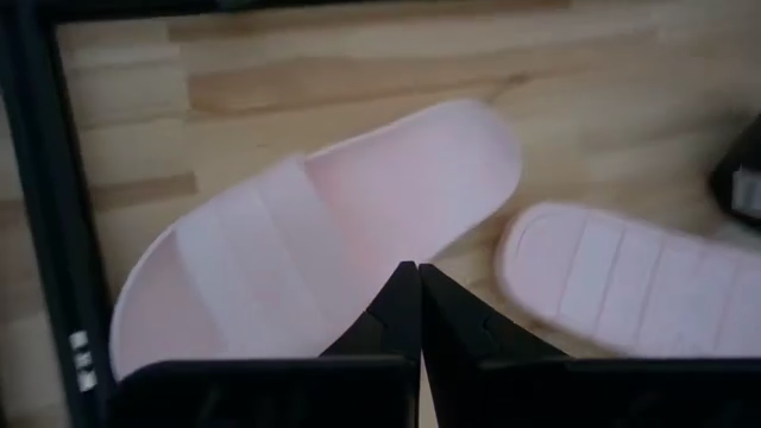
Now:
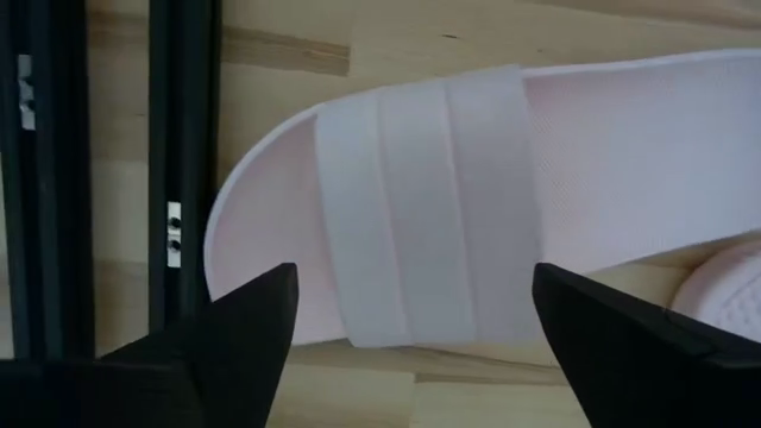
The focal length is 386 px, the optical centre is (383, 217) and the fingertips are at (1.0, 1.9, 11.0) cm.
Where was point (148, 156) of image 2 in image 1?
[44, 302]
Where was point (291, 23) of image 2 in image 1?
[144, 170]
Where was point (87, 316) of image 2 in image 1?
out of view
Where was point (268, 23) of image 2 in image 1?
[125, 175]
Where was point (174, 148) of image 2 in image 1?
[67, 288]
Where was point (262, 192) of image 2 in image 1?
[152, 295]
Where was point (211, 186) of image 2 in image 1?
[106, 306]
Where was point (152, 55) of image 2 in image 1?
[34, 228]
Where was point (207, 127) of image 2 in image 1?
[93, 264]
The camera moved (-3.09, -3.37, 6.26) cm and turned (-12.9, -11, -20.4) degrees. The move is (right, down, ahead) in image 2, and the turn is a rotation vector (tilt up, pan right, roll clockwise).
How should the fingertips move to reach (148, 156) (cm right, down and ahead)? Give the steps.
In image 1: (44, 302)
Lens distortion: small
Without the rotation = (44, 302) rotated by (12.9, 11, 20.4) degrees = (162, 114)
Disparity in y = 114 - 156 = -42 px
Pixels from centre = 114 - 217 = -103 px
Depth = (focal length * move down - pixels from centre * move ahead) / disparity = (386 * (-3.37) - (-103) * 6.26) / (-42) = (-1300.82 - (-644.78)) / (-42) = -656.04 / (-42) = 15.6 cm
Right of the camera = (x - centre x) * depth / focal length = (148 - 383) * 15.6 / 386 = -9.5 cm
Down from the camera = (y - centre y) * depth / focal length = (156 - 217) * 15.6 / 386 = -2.5 cm
Offset = (right, down, depth) - fingertips = (-9.5, -2.5, 15.6) - (1.0, 1.9, 11.0) = (-10.5, -4.4, 4.6) cm
If I closed now, would that point be between the fingertips? no
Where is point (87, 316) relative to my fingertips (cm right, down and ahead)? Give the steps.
In image 1: out of view, so can't triangulate
Estimated depth ~ 18.0 cm
Right of the camera ~ -14.0 cm
Down from the camera ~ 4.7 cm
Offset = (right, down, depth) - fingertips = (-14.0, 4.7, 18.0) - (1.0, 1.9, 11.0) = (-15.0, 2.8, 7.0) cm
If I closed now, would that point be between the fingertips? no
